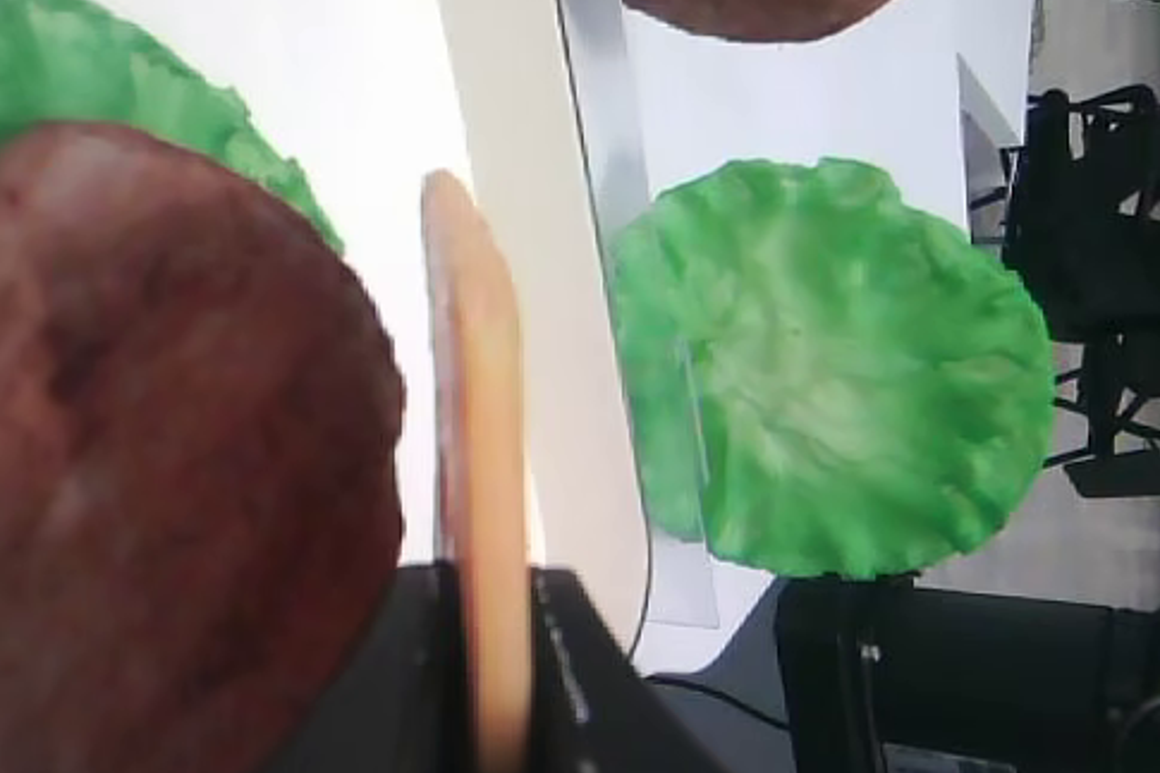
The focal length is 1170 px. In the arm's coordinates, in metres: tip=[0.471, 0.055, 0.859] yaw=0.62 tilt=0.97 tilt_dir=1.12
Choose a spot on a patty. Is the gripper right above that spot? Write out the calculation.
Patty: at (65, 515)
Going straight down, the gripper lands at: (227, 580)
Offset right in the image ≈ -0.024 m
Offset up in the image ≈ 0.010 m
Image right, in the arm's axes = (cos(yaw), sin(yaw)) = (cos(0.62), sin(0.62)) = (0.814, 0.581)
Image up, in the arm's axes = (-sin(yaw), cos(yaw)) = (-0.581, 0.814)
Move = offset right * image right + offset up * image up = -0.024 * (0.814, 0.581) + 0.010 * (-0.581, 0.814) = (-0.025, -0.006) m
Goal = tip + move = (0.471, 0.055) + (-0.025, -0.006) = (0.446, 0.049) m
Length of the move = sqrt((-0.025)^2 + (-0.006)^2) = 0.026 m
Lined up (within 0.02 m)? 0.026 >= 0.02, so no
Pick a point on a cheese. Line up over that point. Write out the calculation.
Cheese: at (479, 374)
Going straight down, the gripper lands at: (227, 580)
Offset right in the image ≈ -0.022 m, ignoring height (the point only appears right of the landing spot because of the viewpoint)
Offset up in the image ≈ 0.024 m
Image right, in the arm's axes = (cos(yaw), sin(yaw)) = (cos(0.62), sin(0.62)) = (0.814, 0.581)
Image up, in the arm's axes = (-sin(yaw), cos(yaw)) = (-0.581, 0.814)
Move = offset right * image right + offset up * image up = -0.022 * (0.814, 0.581) + 0.024 * (-0.581, 0.814) = (-0.032, 0.007) m
Goal = tip + move = (0.471, 0.055) + (-0.032, 0.007) = (0.439, 0.062) m
Length of the move = sqrt((-0.032)^2 + 0.007^2) = 0.033 m
Already lined up (within 0.02 m)? 0.033 >= 0.02, so no
